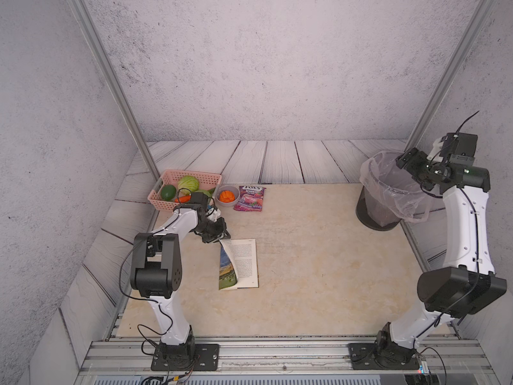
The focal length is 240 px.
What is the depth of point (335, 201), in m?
1.17
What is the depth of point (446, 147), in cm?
57.9
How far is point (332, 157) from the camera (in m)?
1.15
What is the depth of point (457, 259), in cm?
45.3
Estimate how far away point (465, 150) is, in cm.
55.3
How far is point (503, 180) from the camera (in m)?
0.68
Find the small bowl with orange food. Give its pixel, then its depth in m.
(224, 196), 1.101 m
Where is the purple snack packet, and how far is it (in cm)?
(250, 199), 114.7 cm
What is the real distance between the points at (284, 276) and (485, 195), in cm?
64.0
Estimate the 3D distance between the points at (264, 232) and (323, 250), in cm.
25.8
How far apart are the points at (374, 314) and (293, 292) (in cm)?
28.3
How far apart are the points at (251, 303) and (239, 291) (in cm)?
6.4
